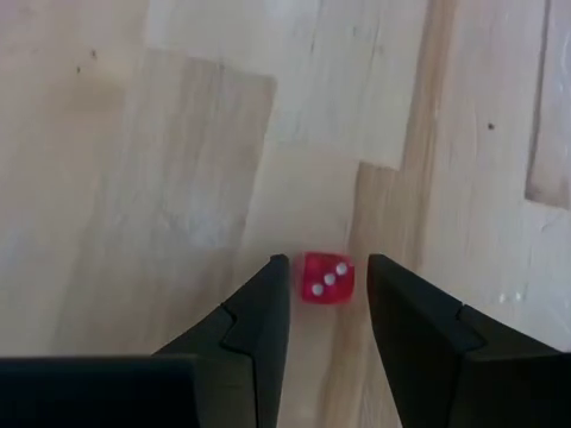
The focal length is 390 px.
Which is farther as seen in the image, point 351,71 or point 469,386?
point 351,71

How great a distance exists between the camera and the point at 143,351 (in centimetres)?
10.9

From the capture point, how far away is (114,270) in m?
0.111

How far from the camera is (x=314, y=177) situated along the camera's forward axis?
120 millimetres

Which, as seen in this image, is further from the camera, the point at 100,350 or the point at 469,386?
the point at 100,350

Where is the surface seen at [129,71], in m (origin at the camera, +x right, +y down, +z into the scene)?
(-0.047, -0.043, 0.119)

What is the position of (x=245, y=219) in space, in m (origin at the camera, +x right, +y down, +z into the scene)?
(-0.012, 0.002, 0.116)

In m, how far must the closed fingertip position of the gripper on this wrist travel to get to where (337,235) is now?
0.015

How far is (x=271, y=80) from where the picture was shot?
122 millimetres

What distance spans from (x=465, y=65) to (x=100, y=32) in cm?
11.9

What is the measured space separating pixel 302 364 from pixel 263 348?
0.165 ft

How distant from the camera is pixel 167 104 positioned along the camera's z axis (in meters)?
0.119

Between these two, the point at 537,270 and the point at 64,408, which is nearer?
the point at 64,408

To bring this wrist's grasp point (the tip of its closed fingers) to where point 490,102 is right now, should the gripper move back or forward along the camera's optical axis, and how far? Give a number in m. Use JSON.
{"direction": "forward", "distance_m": 0.020}

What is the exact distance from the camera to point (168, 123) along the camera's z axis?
11.8 centimetres

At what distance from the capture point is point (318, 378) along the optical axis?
0.112 metres

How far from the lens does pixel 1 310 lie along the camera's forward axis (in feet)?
0.351

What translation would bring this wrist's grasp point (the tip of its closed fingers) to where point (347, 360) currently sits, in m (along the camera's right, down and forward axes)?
(0.004, 0.025, 0.004)

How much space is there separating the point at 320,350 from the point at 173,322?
0.043 metres

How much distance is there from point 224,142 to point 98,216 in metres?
0.042

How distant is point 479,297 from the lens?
0.391ft

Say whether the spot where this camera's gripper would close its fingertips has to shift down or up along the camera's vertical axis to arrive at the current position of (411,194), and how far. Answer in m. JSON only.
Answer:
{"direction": "up", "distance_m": 0.024}

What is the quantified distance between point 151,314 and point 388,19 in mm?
120

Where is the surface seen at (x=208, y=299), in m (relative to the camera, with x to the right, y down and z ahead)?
(-0.022, 0.024, 0.112)

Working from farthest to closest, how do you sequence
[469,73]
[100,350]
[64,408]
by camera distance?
[469,73]
[100,350]
[64,408]

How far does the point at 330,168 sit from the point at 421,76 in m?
0.045

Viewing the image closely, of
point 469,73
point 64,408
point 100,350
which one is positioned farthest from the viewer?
point 469,73
